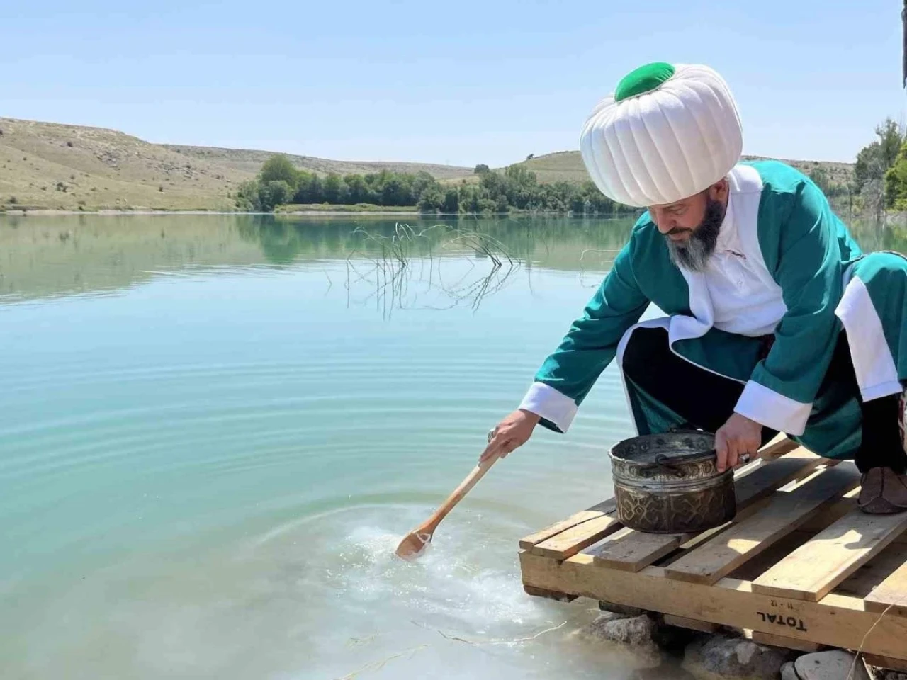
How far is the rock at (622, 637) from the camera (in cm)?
271.1
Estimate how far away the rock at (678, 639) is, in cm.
274.8
